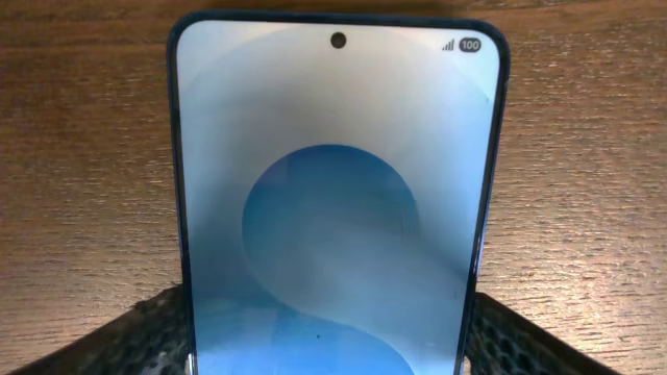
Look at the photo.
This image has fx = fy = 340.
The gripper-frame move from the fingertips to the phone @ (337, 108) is 2 mm to the right, 56 mm up and 2 mm forward.
